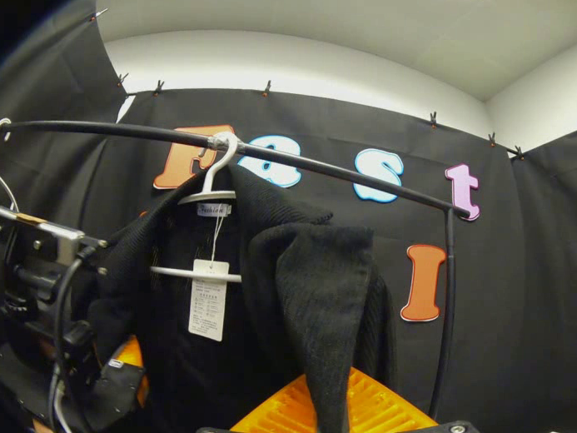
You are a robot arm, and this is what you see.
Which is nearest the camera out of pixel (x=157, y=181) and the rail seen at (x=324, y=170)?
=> Between pixel (x=157, y=181) and the rail seen at (x=324, y=170), the one more in the foreground is the rail seen at (x=324, y=170).
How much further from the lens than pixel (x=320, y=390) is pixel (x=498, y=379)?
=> Taking pixel (x=320, y=390) as the reference, pixel (x=498, y=379) is farther away by 59.1 cm.
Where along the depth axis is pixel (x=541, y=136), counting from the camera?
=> The camera sees pixel (x=541, y=136) at a depth of 130.5 cm.
